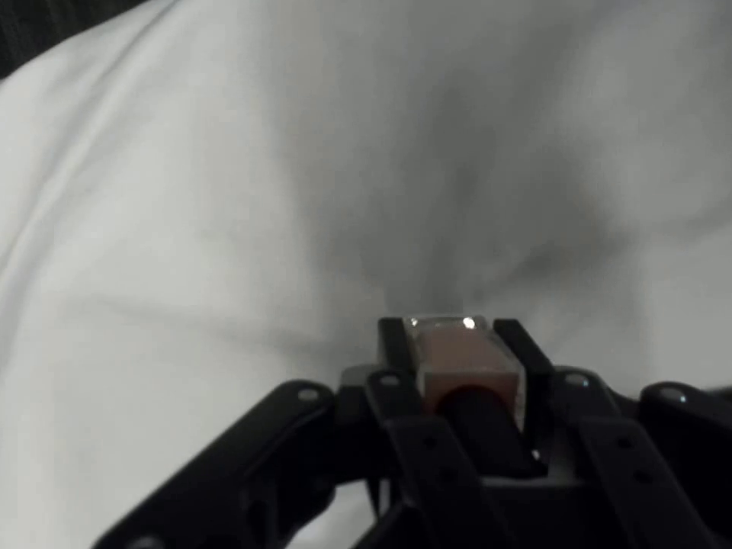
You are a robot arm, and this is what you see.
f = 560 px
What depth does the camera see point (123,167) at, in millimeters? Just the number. 215
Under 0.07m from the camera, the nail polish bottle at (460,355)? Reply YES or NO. NO
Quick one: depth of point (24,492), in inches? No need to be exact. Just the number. 10
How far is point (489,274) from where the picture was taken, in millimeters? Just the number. 212
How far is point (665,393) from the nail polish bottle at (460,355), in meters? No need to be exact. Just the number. 0.05
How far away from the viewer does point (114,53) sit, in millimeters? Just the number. 208
